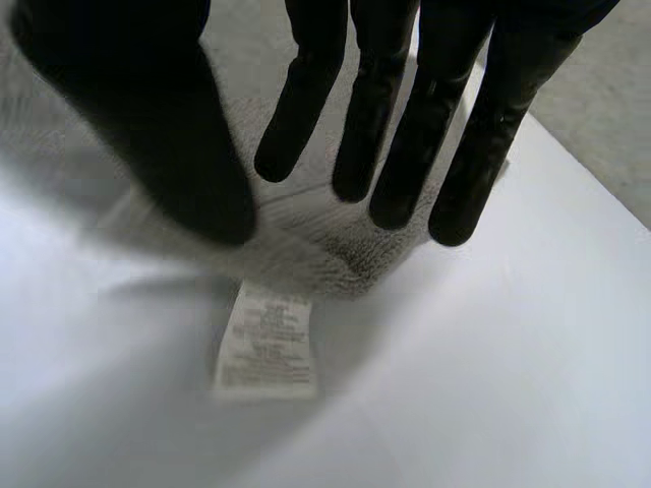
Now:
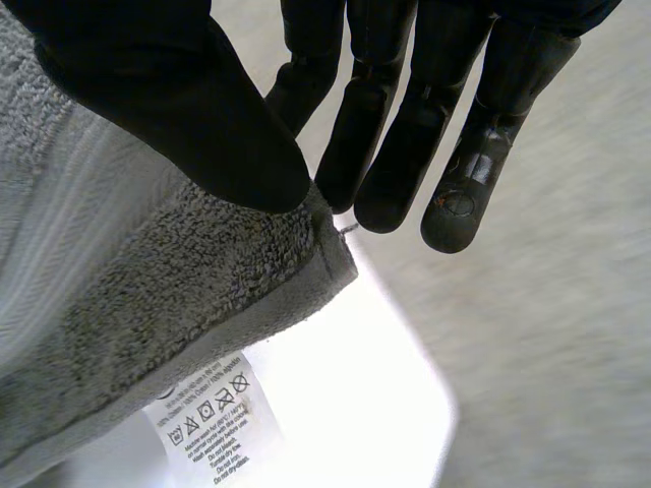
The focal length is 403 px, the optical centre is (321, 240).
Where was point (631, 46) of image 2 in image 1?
out of view
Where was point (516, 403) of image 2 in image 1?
out of view
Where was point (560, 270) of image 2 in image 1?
out of view
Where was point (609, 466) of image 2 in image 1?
out of view
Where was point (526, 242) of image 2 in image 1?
out of view
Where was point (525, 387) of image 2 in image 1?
out of view
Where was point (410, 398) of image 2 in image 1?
out of view
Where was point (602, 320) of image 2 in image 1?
out of view
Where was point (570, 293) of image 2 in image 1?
out of view
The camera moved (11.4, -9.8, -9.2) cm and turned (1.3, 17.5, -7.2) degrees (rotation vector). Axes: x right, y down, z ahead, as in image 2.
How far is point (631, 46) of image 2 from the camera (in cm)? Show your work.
In image 1: out of view, so can't triangulate
Depth by eye ≈ 49.4 cm
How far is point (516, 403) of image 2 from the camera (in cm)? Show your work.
In image 1: out of view, so can't triangulate
Depth by eye ≈ 65.7 cm
